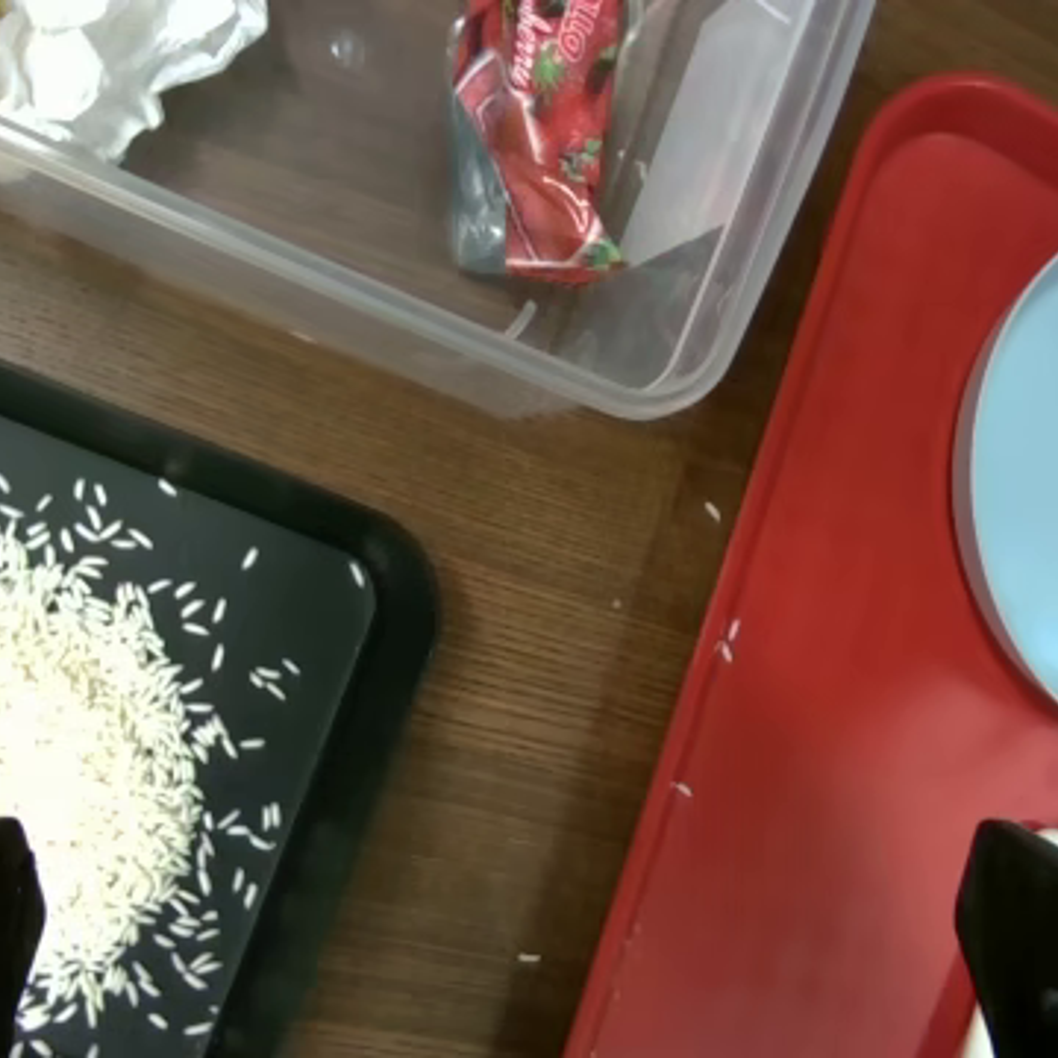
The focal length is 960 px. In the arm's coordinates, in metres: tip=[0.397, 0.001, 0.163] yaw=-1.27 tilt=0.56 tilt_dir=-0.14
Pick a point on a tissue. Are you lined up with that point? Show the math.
Tissue: pixel (110, 45)
Going straight down, the gripper lands at: (341, 680)
Error right in the picture ~ -0.058 m
Error up in the picture ~ 0.148 m
Picture right, in the arm's axes = (cos(yaw), sin(yaw)) = (cos(-1.27), sin(-1.27)) = (0.296, -0.955)
Picture up, in the arm's axes = (-sin(yaw), cos(yaw)) = (0.955, 0.296)
Move = error right * picture right + error up * picture up = -0.058 * (0.296, -0.955) + 0.148 * (0.955, 0.296) = (0.124, 0.099) m
New position = tip + move = (0.397, 0.001) + (0.124, 0.099) = (0.521, 0.100) m
Length of the move = sqrt(0.124**2 + 0.099**2) = 0.159 m
Lined up (within 0.02 m)? 0.159 >= 0.02, so no
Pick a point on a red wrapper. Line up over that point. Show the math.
Red wrapper: pixel (536, 133)
Going straight down, the gripper lands at: (341, 680)
Error right in the picture ~ 0.045 m
Error up in the picture ~ 0.144 m
Picture right, in the arm's axes = (cos(yaw), sin(yaw)) = (cos(-1.27), sin(-1.27)) = (0.296, -0.955)
Picture up, in the arm's axes = (-sin(yaw), cos(yaw)) = (0.955, 0.296)
Move = error right * picture right + error up * picture up = 0.045 * (0.296, -0.955) + 0.144 * (0.955, 0.296) = (0.151, 0.000) m
New position = tip + move = (0.397, 0.001) + (0.151, 0.000) = (0.548, 0.001) m
Length of the move = sqrt(0.151**2 + 0.000**2) = 0.151 m
Lined up before moving (within 0.02 m)? 0.151 >= 0.02, so no
